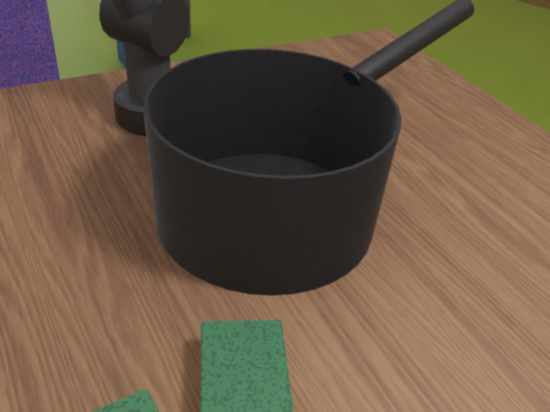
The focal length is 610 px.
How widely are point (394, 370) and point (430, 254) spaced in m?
0.132

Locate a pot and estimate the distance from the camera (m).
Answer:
[279,137], 0.606 m

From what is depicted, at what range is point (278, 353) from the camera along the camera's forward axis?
1.311ft

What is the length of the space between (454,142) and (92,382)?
1.489 feet

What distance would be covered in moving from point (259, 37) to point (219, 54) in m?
2.024

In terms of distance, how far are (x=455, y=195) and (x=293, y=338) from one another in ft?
0.807

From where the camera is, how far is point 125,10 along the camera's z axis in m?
0.557

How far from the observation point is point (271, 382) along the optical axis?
0.382 meters

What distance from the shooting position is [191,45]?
2.379 metres

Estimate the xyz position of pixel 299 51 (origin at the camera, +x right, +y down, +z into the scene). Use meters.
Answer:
(0.033, -0.211, 0.827)

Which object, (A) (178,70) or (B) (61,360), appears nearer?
(B) (61,360)

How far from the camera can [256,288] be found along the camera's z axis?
467 mm

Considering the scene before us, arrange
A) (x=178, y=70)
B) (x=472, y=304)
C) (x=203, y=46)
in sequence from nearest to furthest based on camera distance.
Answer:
(x=472, y=304)
(x=178, y=70)
(x=203, y=46)

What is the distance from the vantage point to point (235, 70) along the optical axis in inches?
21.90

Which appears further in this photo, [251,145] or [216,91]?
[251,145]

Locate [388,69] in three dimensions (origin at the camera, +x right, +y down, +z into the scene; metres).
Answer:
(0.102, -0.123, 0.549)

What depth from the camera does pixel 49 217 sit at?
0.526 meters

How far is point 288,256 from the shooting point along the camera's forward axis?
446 mm
